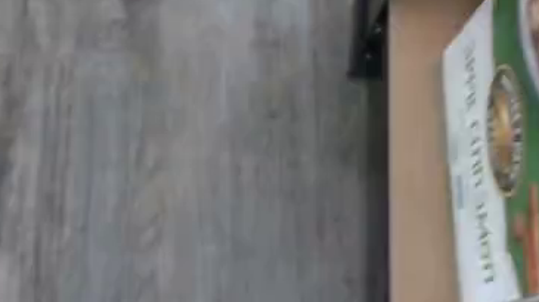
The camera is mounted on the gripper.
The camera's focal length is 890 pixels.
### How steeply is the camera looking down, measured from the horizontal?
74 degrees.

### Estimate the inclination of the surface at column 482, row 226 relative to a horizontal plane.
88 degrees.

